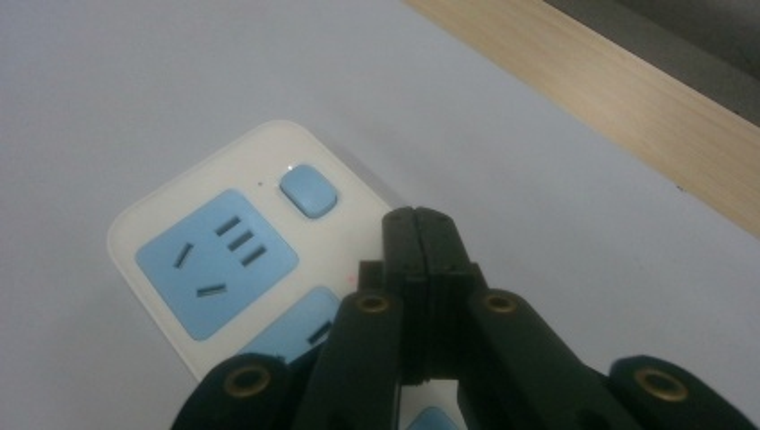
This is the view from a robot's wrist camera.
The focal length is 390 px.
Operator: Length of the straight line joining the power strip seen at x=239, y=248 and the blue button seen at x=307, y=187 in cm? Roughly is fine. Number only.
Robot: 3
